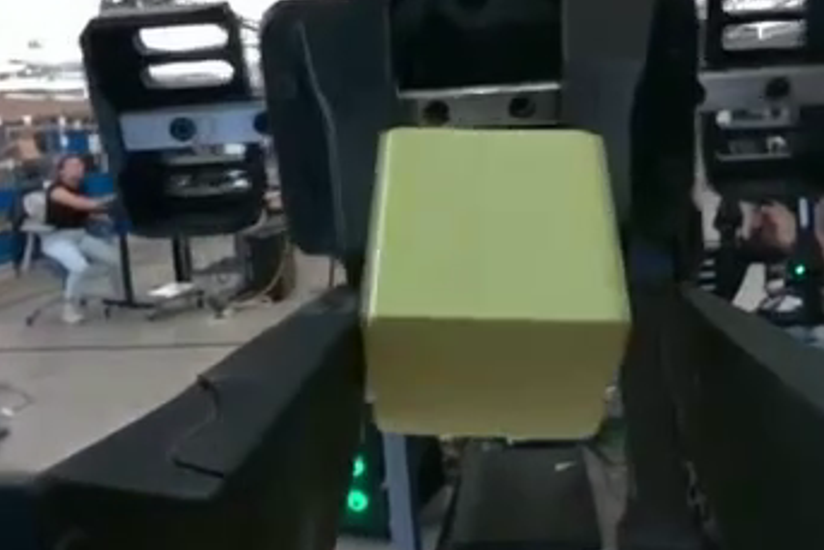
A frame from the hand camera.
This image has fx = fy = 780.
the yellow-green block near [493, 287] lateral offset from jaws ... Left by 0.2 inches
